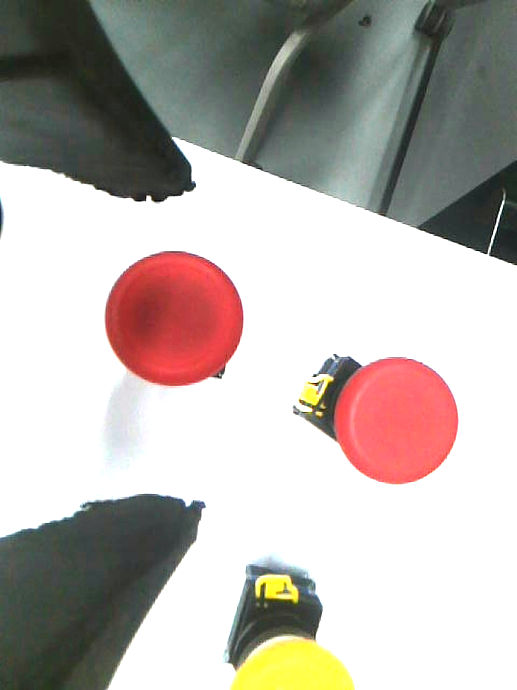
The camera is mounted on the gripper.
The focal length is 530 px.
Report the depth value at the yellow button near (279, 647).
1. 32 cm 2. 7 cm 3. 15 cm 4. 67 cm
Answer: 3.
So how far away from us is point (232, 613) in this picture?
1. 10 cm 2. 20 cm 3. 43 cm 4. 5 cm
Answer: 2.
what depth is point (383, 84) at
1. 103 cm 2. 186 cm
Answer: 1.
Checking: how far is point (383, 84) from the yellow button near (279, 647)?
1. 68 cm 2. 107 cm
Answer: 2.
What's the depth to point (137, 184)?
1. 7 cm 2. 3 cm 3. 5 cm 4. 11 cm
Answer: 4.
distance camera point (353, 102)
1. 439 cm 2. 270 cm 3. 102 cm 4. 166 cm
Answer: 3.
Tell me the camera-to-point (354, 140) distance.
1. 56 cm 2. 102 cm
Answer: 2.
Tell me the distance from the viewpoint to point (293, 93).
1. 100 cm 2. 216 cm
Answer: 1.
